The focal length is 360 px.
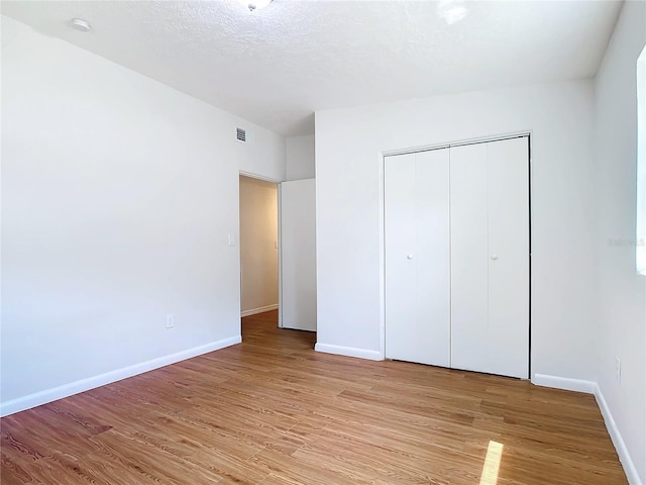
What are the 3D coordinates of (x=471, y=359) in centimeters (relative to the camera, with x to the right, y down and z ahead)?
(132, 103, 317)

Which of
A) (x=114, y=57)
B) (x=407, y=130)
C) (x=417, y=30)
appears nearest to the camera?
(x=417, y=30)

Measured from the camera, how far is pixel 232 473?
5.67 ft

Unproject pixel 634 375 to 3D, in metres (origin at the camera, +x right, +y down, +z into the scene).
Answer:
(1.46, 0.62, 1.68)

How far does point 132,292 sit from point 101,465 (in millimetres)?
1479

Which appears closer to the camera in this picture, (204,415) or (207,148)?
(204,415)

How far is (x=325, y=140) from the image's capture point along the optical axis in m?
3.78

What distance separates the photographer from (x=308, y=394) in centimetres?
266

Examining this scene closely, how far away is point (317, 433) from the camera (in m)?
2.09

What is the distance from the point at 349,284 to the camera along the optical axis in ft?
12.0

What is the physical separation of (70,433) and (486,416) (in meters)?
2.54

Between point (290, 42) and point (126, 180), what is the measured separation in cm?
171

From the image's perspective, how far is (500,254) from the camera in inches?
120

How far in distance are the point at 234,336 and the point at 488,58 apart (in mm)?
3582

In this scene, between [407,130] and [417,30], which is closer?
[417,30]

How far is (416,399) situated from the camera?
2574mm

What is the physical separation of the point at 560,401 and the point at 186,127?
3884 millimetres

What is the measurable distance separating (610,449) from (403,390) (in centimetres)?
124

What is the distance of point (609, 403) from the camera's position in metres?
2.21

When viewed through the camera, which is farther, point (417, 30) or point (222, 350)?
point (222, 350)

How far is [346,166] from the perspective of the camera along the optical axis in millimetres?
3664

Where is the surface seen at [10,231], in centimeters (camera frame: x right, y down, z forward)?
(-200, -7, 229)

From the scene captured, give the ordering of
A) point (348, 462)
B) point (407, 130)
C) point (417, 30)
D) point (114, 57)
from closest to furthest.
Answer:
point (348, 462)
point (417, 30)
point (114, 57)
point (407, 130)
